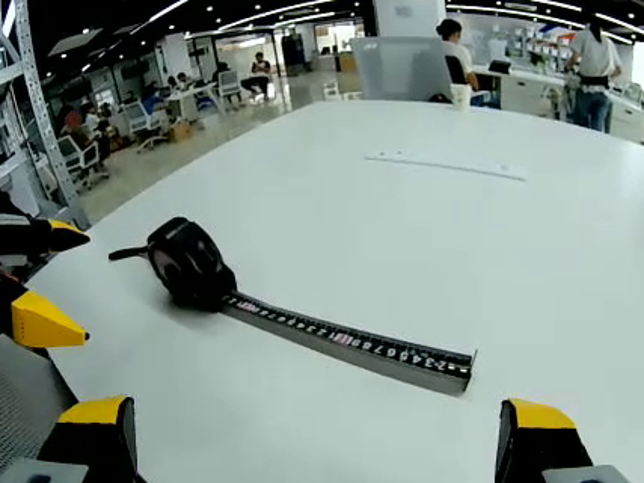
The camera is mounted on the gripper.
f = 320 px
How much distance lies between point (160, 169) and point (171, 206), point to point, in metres? Just the number.
=> 3.163
Is point (347, 258) nearer than 0.6 metres to the camera or not?
=> Yes.
Can you see whether point (160, 169) or point (171, 206) is farther from the camera?
=> point (160, 169)
What's the as-the-crow-flies distance from point (322, 203) to point (502, 46), in metres? Just the number.
=> 5.760
Point (208, 378) — depth, in metres? Just the number.
=> 0.233
does the camera sit more than 0.9 metres from point (322, 203)
=> No.
